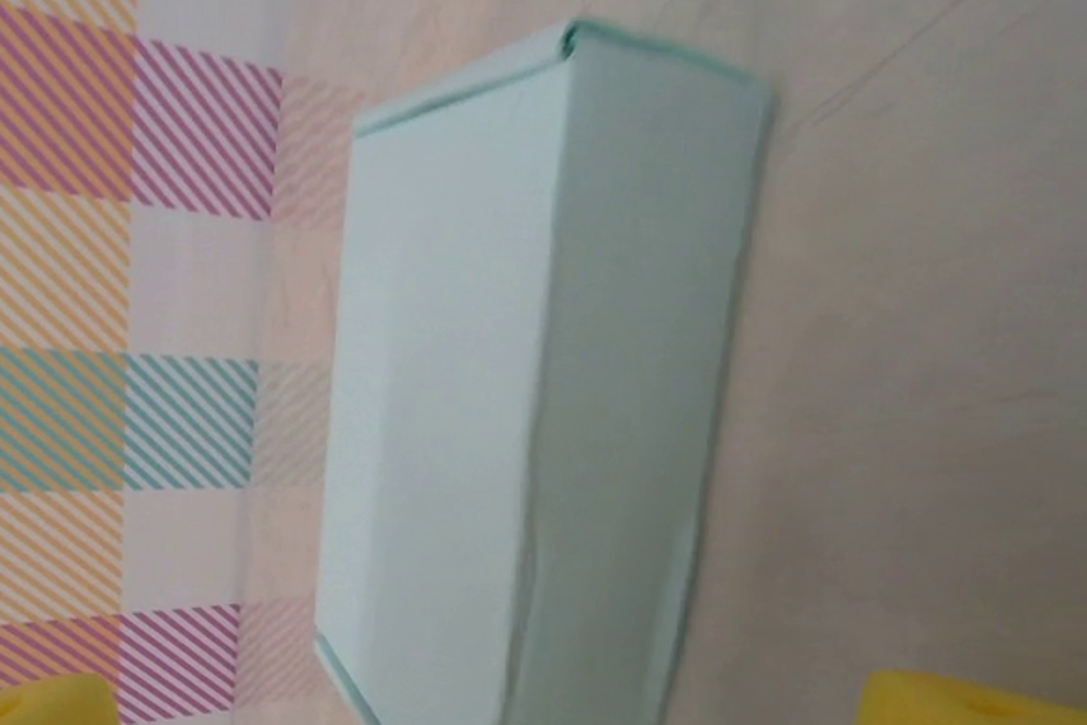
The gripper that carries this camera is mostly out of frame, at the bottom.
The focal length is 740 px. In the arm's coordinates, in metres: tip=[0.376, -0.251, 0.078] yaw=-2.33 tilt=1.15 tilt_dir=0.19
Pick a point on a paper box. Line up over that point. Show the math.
Paper box: pixel (547, 224)
Where the gripper would land: (798, 663)
Offset right in the picture: about -0.005 m
Offset up in the picture: about 0.069 m
Picture right, in the arm's axes = (cos(yaw), sin(yaw)) = (cos(-2.33), sin(-2.33)) = (-0.688, -0.725)
Picture up, in the arm's axes = (-sin(yaw), cos(yaw)) = (0.725, -0.688)
Move = offset right * picture right + offset up * picture up = -0.005 * (-0.688, -0.725) + 0.069 * (0.725, -0.688) = (0.053, -0.044) m
Target = tip + move = (0.376, -0.251) + (0.053, -0.044) = (0.429, -0.295) m
Distance to move = sqrt(0.053^2 + (-0.044)^2) = 0.069 m
Lined up already (within 0.02 m)? 0.069 >= 0.02, so no
